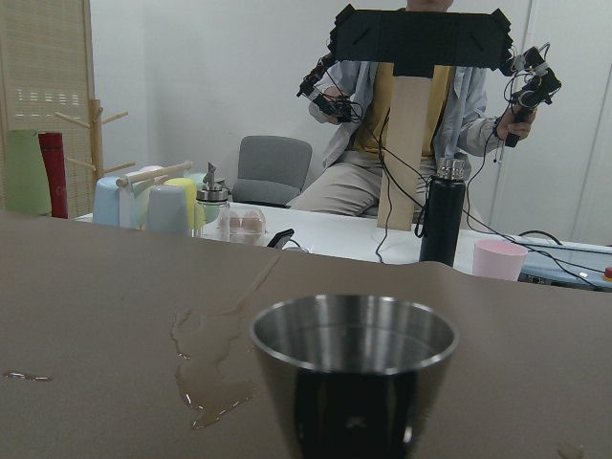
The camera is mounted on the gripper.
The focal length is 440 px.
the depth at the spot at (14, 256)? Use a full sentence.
The distance from the camera to the spot at (14, 256) is 21.9 inches.
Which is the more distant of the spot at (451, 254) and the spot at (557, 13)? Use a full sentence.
Given the spot at (451, 254) and the spot at (557, 13), the farther one from the lens is the spot at (557, 13).
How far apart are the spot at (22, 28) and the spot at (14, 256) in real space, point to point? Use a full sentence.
The 3D distance between the spot at (22, 28) and the spot at (14, 256) comes to 52.3 inches.
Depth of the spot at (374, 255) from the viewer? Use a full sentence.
Seen from the camera, the spot at (374, 255) lies at a depth of 38.9 inches.
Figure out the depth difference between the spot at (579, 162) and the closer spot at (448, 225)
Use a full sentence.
The depth gap between the spot at (448, 225) and the farther spot at (579, 162) is 55.2 inches.
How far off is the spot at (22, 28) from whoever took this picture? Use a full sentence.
The spot at (22, 28) sits 58.9 inches from the camera.
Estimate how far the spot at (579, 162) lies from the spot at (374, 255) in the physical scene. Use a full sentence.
The real-world distance between the spot at (374, 255) and the spot at (579, 162) is approximately 73.3 inches.
